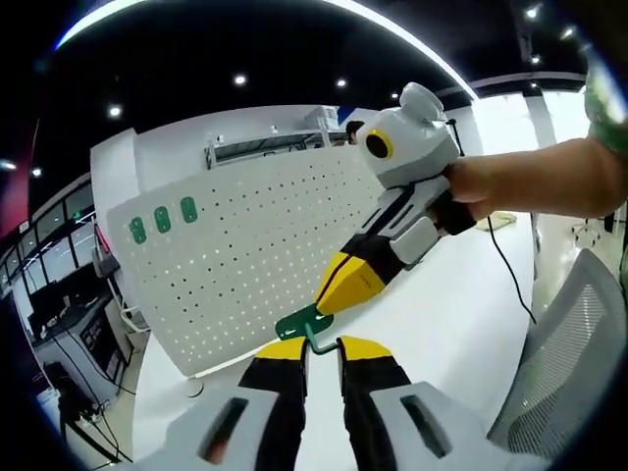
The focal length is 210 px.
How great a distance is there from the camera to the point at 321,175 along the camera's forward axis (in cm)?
43.6

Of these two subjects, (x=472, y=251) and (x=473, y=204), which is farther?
(x=472, y=251)

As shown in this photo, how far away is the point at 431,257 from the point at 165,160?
2964 millimetres

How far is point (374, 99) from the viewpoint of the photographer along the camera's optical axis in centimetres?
352.7

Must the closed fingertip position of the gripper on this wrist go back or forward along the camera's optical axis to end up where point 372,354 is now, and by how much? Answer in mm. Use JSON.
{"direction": "back", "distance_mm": 44}

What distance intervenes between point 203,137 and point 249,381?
3.050m

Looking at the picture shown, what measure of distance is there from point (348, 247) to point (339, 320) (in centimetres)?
32.2

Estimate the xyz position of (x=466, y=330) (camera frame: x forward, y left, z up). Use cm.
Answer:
(27.6, -26.4, -16.1)

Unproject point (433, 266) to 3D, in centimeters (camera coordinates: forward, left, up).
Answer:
(53.8, -33.2, -7.7)

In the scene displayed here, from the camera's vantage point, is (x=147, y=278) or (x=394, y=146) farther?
(x=147, y=278)

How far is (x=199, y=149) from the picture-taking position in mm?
2250

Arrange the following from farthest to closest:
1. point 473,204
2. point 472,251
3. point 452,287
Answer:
point 472,251 → point 452,287 → point 473,204

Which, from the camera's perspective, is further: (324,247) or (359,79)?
(359,79)

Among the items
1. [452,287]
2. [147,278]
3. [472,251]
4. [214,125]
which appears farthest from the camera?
[214,125]

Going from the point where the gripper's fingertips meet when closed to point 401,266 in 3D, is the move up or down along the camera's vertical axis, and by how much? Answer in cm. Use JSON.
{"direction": "up", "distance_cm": 3.3}

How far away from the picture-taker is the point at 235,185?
13.43 inches

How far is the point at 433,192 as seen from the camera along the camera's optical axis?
0.415 feet

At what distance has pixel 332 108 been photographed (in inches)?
106.79

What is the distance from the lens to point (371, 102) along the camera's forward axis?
362.0 cm

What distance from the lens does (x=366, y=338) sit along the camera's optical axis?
0.360m

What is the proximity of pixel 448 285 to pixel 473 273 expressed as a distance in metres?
0.089

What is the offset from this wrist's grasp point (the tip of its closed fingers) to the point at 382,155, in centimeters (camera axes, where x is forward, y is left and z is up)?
(3.0, -5.4, 12.0)

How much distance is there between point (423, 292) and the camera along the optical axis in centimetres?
43.7

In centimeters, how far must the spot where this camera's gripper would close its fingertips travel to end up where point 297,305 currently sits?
32.1

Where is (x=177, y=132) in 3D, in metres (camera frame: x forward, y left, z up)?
(2.031, 1.921, 1.447)

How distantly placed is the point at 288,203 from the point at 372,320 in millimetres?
296
